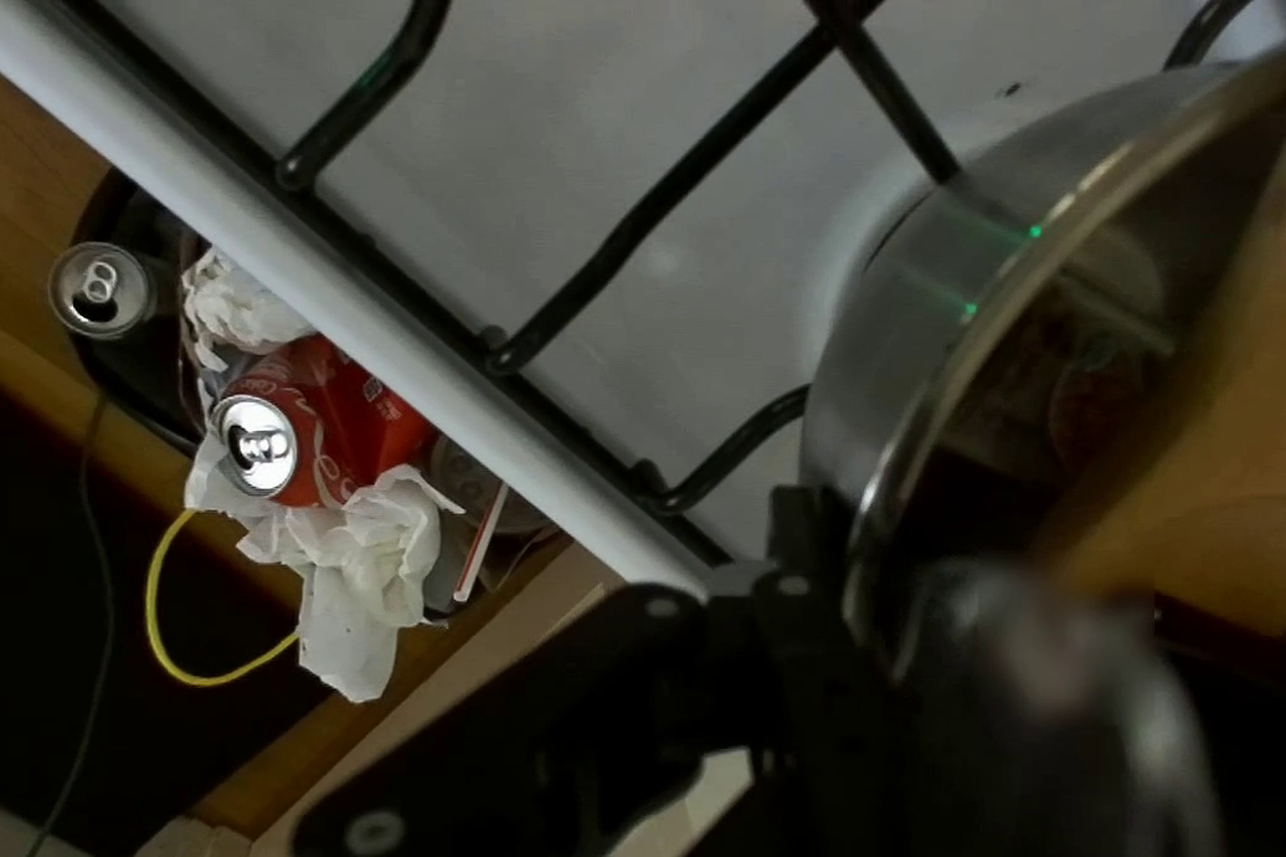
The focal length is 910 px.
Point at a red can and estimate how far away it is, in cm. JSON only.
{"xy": [313, 426], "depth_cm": 45.1}
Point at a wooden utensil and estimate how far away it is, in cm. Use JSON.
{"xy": [1213, 517], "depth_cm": 16.3}
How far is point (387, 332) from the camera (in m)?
0.225
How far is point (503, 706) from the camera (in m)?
0.100
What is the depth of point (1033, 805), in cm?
8.8
